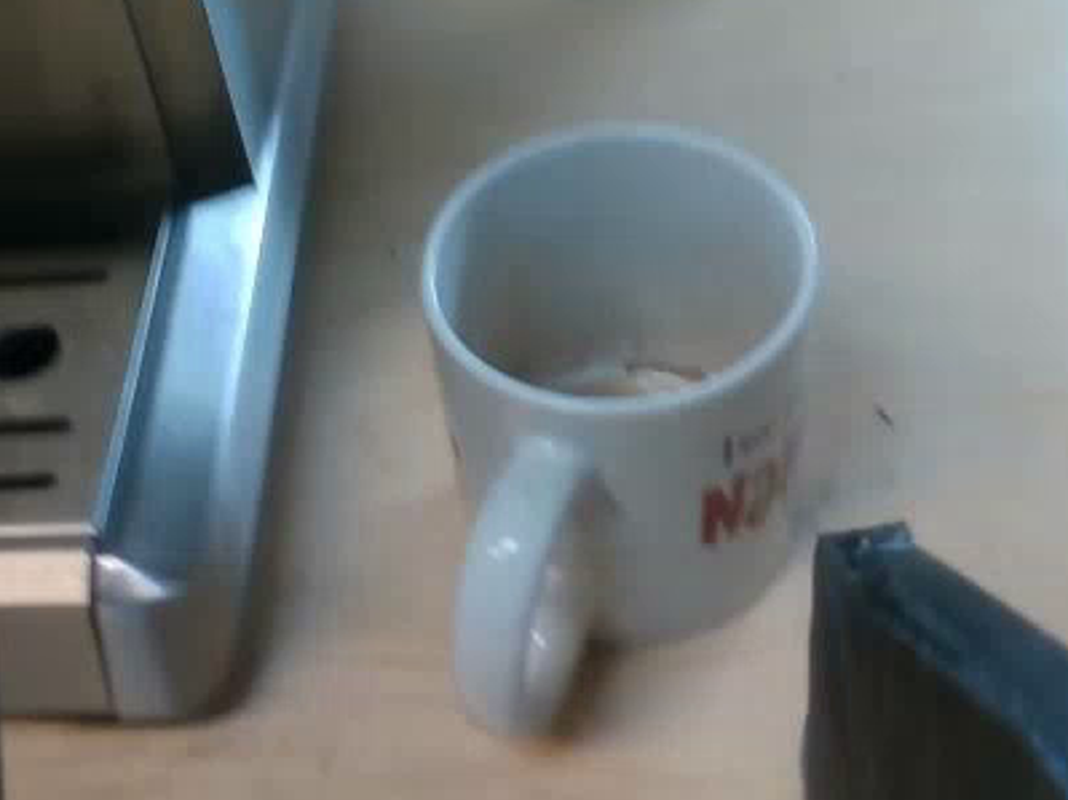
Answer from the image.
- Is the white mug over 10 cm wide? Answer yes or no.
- No.
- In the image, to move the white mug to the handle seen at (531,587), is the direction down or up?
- Down.
